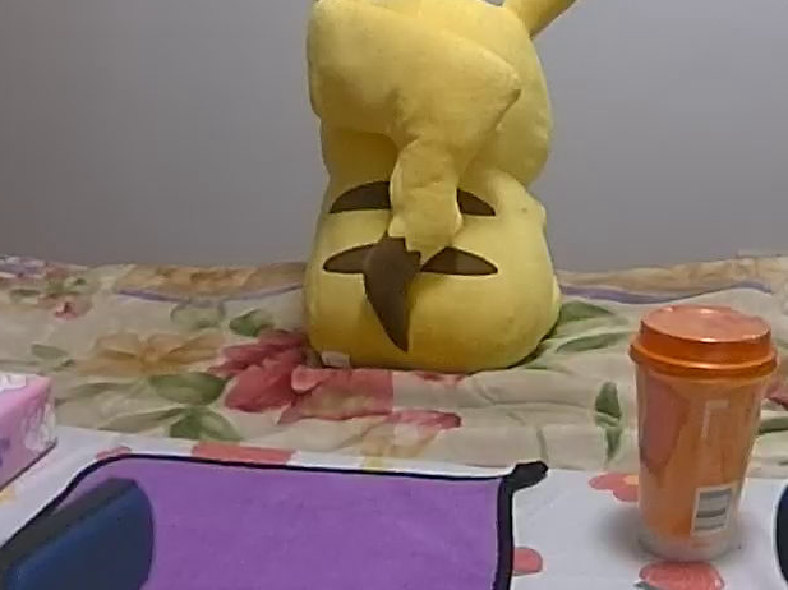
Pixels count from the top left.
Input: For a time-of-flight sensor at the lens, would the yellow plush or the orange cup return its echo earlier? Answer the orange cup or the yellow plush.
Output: The orange cup
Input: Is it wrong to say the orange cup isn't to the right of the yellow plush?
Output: Yes
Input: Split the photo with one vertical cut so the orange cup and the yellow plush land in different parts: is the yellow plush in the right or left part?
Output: Left
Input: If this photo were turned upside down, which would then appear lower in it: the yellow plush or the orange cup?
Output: The yellow plush
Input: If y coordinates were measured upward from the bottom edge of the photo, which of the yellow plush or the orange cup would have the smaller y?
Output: The orange cup
